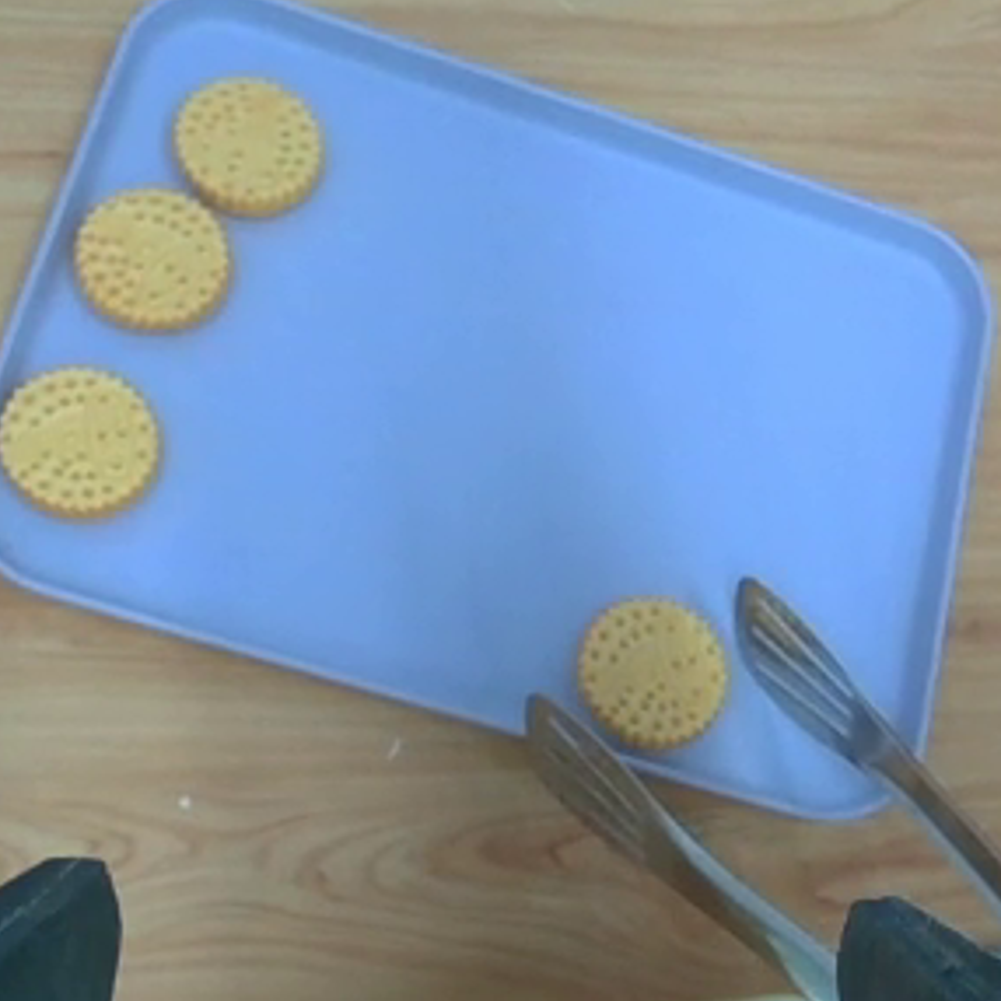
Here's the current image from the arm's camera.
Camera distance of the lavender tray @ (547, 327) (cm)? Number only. 50.1
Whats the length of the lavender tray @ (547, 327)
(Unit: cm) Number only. 31.5
